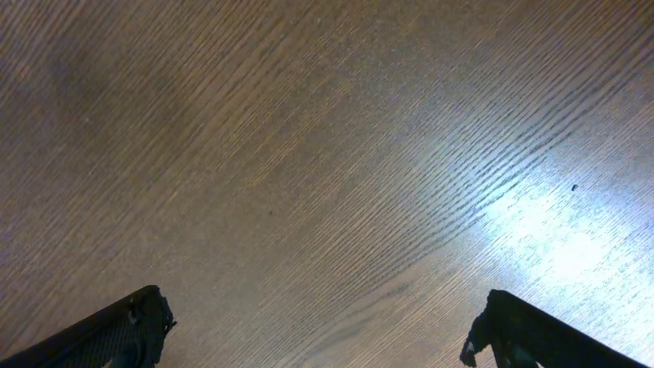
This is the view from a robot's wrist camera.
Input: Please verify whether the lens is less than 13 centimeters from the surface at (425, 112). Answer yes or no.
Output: no
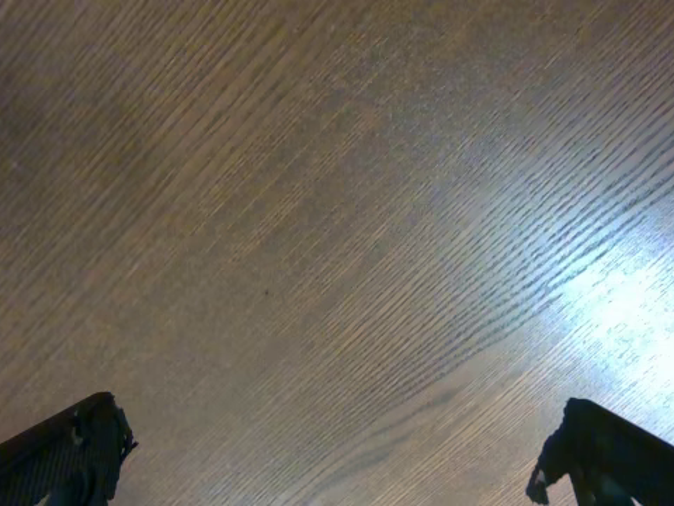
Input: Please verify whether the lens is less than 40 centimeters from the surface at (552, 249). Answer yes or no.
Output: yes
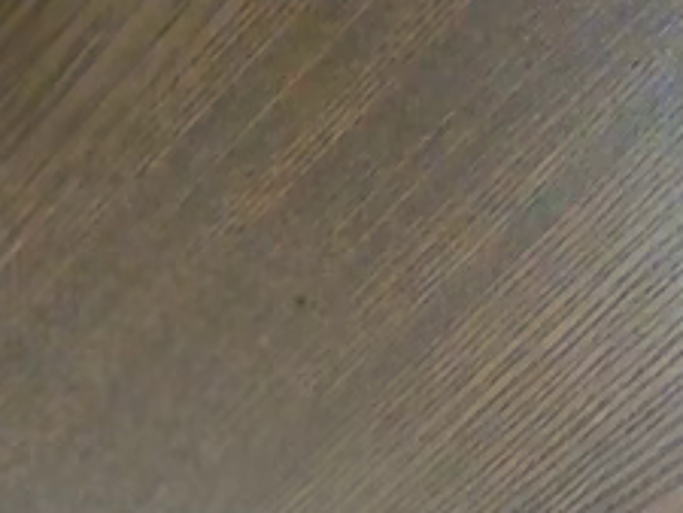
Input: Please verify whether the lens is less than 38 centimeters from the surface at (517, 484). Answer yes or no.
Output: yes
